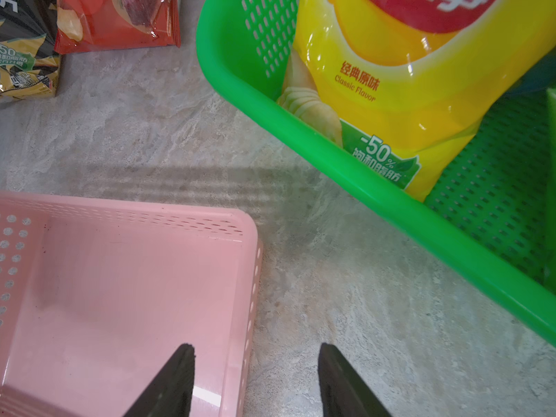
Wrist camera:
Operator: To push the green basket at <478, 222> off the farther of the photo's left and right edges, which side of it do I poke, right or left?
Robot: right
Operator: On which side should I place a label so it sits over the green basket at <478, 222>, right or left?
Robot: right
